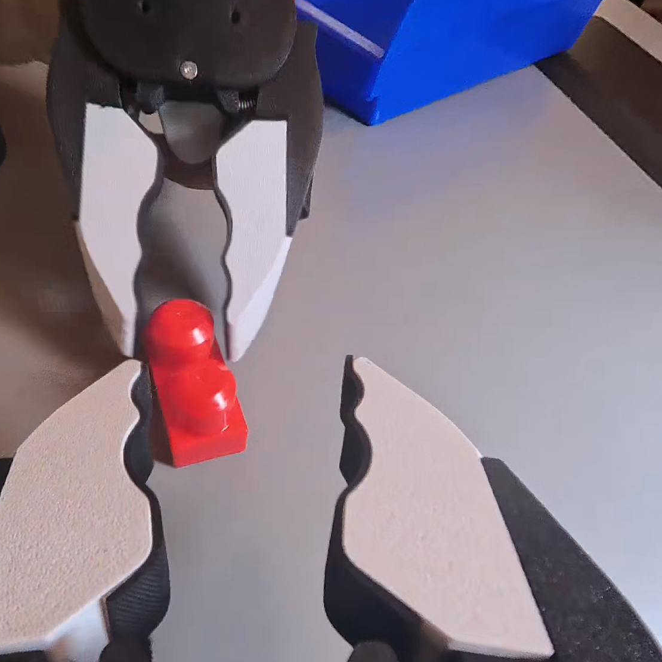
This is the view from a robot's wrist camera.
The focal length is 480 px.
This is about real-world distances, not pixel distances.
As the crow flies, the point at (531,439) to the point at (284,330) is 5.0 in.
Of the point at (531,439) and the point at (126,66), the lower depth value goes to the point at (126,66).
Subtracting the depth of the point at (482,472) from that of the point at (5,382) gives 4.0 in.
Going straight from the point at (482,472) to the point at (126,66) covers 6.8 in.
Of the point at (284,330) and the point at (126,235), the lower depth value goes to the point at (126,235).
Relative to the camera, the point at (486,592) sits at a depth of 2.7 in.
